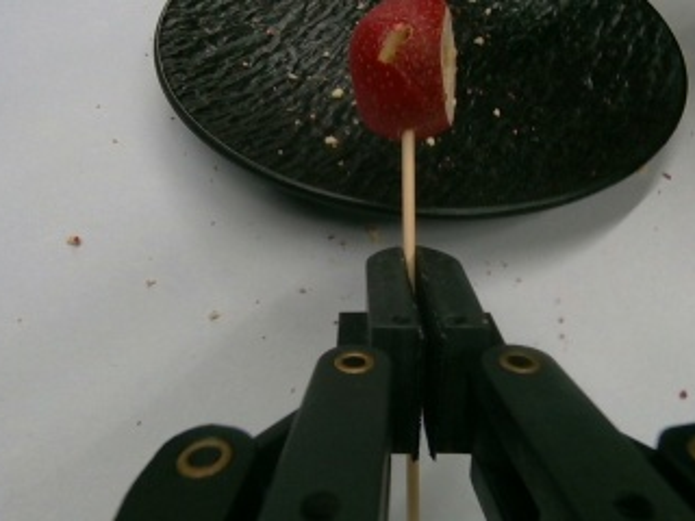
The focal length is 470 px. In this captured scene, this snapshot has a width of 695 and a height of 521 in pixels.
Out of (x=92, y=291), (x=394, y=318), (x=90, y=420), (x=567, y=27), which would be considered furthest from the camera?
(x=567, y=27)

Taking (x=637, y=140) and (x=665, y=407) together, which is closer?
(x=665, y=407)

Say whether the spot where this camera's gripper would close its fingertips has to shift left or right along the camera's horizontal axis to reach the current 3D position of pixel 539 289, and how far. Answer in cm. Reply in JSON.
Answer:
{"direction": "right", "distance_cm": 4.8}

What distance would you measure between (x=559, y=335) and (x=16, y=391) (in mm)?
153

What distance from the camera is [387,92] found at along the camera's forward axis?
3.52 inches

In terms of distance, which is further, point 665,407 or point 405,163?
point 665,407

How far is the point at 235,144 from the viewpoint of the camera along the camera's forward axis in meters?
0.149

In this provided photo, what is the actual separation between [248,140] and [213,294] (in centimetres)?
5.1

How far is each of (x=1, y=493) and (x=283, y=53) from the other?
174 mm

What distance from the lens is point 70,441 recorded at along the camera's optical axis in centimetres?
12.1

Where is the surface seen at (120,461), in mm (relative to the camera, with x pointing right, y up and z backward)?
(-57, -50, -119)

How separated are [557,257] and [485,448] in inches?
3.91

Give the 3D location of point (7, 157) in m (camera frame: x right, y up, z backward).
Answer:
(-0.127, 0.038, -0.178)

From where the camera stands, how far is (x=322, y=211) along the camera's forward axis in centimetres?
16.4

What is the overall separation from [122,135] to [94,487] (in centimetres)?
12.7

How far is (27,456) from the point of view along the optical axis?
0.392 ft

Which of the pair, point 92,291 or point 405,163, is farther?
point 92,291

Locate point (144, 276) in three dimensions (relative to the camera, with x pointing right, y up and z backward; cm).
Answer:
(-6.3, -0.5, -14.9)

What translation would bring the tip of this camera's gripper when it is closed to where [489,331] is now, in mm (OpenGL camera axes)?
(10, -4, 39)

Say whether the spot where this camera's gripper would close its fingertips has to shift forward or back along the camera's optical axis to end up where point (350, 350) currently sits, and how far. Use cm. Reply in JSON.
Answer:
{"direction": "back", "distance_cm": 3.9}

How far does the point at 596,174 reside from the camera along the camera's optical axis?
14.5 centimetres

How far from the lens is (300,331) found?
139mm

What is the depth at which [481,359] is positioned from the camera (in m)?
0.070

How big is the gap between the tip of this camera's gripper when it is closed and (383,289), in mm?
26

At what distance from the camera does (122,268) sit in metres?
0.151

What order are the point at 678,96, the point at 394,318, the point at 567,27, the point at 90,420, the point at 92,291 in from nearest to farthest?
the point at 394,318
the point at 90,420
the point at 92,291
the point at 678,96
the point at 567,27

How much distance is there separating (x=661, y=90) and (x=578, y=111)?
3.1 cm
